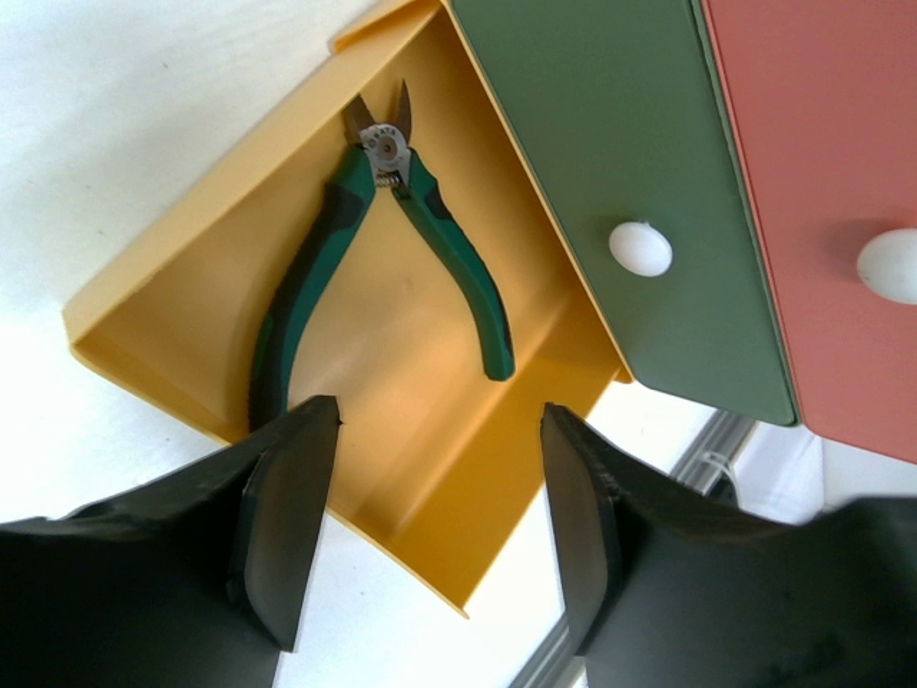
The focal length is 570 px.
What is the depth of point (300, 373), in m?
0.234
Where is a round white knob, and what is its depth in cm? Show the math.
Location: (641, 250)
Endpoints: (617, 226), (663, 271)
Size in pixels = √((663 - 617)² + (271 - 226)²) = 64 px
Real size ≈ 2.1 cm
Depth = focal length × real size / size in pixels = 570 × 2.1 / 64 = 18.7 cm
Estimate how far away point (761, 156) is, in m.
0.138
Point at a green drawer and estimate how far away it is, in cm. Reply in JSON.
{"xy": [603, 86], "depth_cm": 15.2}
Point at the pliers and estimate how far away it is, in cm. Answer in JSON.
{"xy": [380, 158], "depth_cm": 22.3}
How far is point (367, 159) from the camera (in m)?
0.220
